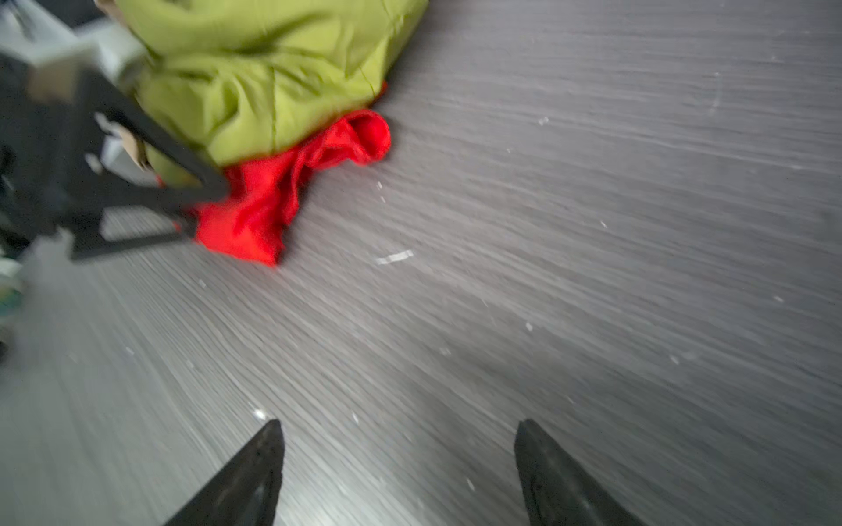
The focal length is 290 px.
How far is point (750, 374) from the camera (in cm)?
11.1
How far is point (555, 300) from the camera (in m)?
0.143
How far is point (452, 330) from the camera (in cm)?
15.3
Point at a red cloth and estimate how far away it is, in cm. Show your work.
Position in the image: (244, 223)
Edge pixels: (215, 251), (357, 110)
Size in the image = √((357 - 215)² + (251 - 110)²) = 200 px
True size ≈ 13.9 cm
Depth = focal length × true size / size in the image = 290 × 13.9 / 200 = 20.2 cm
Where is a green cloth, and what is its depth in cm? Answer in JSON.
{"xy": [255, 72], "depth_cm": 19.6}
